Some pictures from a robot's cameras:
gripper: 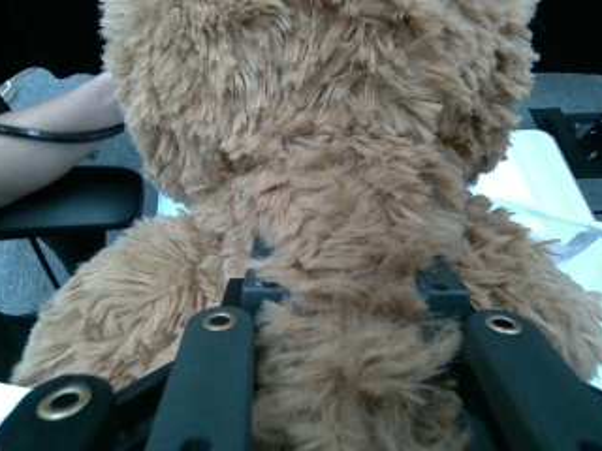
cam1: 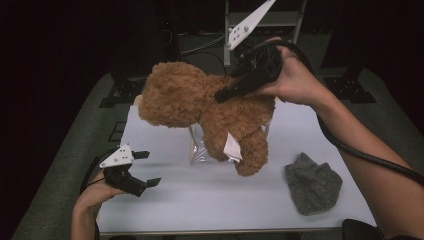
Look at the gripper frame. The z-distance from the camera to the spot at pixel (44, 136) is 42 cm.
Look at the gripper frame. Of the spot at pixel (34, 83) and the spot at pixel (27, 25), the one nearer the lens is the spot at pixel (27, 25).
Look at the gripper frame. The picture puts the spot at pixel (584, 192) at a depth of 145 cm.
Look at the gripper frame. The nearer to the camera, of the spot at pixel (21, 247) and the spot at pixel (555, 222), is the spot at pixel (555, 222).
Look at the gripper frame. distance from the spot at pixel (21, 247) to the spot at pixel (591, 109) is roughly 209 cm
